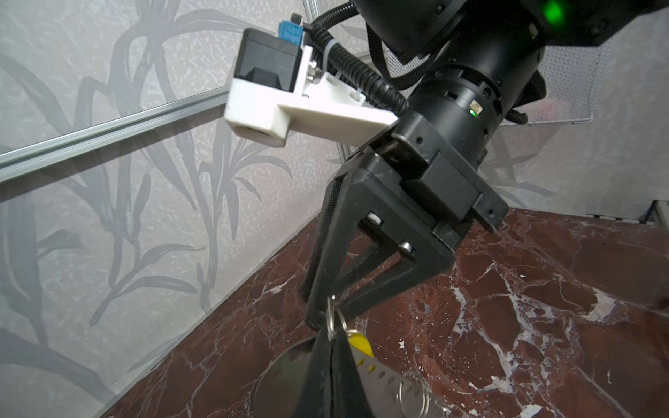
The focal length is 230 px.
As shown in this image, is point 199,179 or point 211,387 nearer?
point 211,387

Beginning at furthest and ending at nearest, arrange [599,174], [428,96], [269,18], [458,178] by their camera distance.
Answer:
[269,18] > [599,174] > [428,96] > [458,178]

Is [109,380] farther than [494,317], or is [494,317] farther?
[109,380]

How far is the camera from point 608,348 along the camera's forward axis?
0.302 metres

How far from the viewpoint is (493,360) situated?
1.065 ft

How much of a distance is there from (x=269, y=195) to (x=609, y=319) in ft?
2.251

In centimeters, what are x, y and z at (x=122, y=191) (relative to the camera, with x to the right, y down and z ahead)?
(-38.7, -2.8, 42.9)

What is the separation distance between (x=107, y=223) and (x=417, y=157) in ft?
1.792

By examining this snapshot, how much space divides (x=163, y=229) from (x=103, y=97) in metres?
0.237

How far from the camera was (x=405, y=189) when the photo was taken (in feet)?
0.380

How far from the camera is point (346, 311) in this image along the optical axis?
0.422 feet

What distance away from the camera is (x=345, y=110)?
4.68 inches

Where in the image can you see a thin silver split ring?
[331,318]

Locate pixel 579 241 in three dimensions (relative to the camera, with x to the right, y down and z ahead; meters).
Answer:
(0.456, 0.058, 0.433)

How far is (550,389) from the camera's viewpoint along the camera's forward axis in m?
0.285

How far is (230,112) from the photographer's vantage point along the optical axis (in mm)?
116

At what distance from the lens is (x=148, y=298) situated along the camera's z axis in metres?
0.479

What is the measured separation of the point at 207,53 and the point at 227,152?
0.194m
